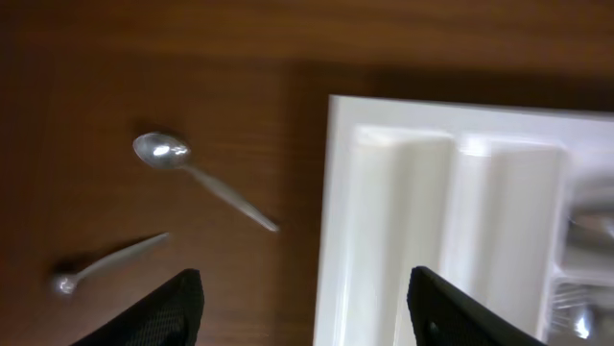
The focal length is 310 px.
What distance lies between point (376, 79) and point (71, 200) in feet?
0.98

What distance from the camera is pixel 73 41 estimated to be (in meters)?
0.27

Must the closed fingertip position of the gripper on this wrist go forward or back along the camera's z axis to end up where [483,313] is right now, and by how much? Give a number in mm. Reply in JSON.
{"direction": "back", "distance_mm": 30}

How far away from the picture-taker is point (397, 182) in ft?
0.91

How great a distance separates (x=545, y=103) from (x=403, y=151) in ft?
0.43

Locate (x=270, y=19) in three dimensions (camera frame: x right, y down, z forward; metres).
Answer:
(-0.033, -0.133, 0.267)

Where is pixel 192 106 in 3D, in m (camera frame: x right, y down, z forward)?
(-0.103, -0.060, 0.275)

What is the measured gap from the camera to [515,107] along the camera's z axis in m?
0.27

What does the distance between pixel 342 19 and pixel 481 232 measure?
22.4 centimetres

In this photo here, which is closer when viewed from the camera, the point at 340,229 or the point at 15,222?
the point at 340,229

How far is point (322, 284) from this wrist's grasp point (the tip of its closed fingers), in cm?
14.6

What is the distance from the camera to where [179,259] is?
0.29 metres

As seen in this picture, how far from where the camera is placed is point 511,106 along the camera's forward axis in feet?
0.89

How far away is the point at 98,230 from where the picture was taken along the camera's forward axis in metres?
0.29

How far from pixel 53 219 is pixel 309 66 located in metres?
0.28

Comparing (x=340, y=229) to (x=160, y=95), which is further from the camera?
(x=160, y=95)

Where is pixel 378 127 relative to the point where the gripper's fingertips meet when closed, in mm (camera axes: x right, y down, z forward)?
(52, -67, 131)

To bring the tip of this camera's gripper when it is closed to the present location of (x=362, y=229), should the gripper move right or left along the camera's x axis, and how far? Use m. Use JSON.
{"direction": "right", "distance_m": 0.049}

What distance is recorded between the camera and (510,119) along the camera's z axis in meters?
0.22

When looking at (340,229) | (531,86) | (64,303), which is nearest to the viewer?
(340,229)

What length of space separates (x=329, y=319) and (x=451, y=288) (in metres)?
0.18

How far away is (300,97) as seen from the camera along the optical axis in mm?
273

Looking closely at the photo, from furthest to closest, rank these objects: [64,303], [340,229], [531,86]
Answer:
[64,303]
[531,86]
[340,229]

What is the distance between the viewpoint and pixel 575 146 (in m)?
0.23

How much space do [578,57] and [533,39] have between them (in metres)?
0.04

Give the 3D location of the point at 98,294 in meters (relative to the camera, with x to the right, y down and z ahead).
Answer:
(-0.200, 0.115, 0.293)

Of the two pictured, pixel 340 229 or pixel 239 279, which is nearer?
pixel 340 229
